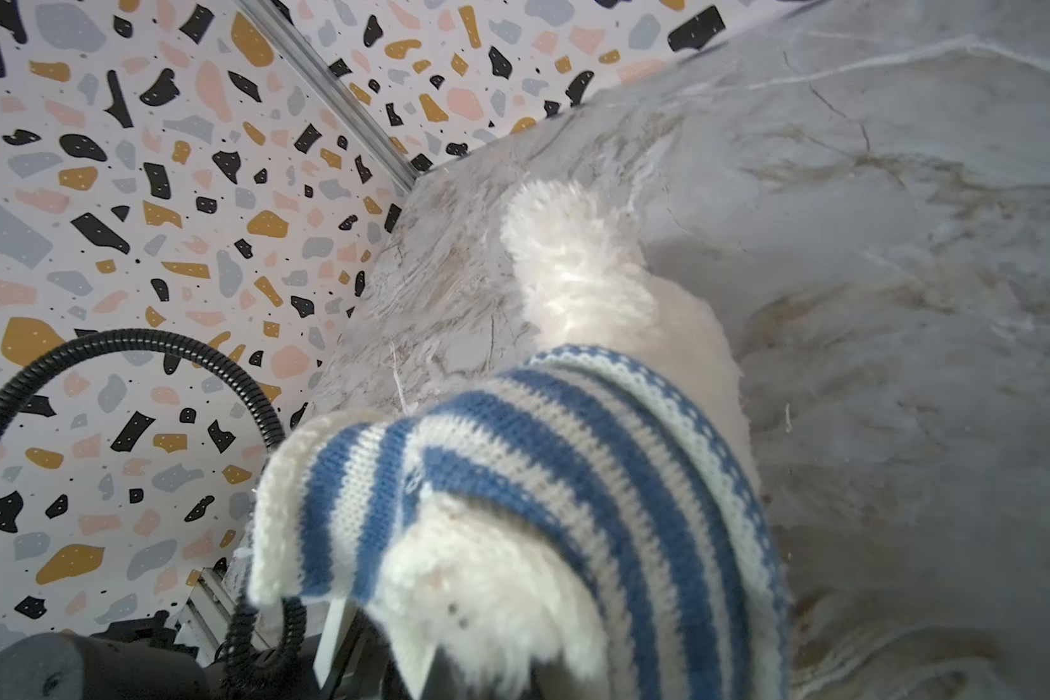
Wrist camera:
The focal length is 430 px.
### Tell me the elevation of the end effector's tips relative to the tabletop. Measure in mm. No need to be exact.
about 213mm

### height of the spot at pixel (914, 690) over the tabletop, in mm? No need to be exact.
about 0mm

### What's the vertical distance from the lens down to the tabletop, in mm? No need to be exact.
about 298mm

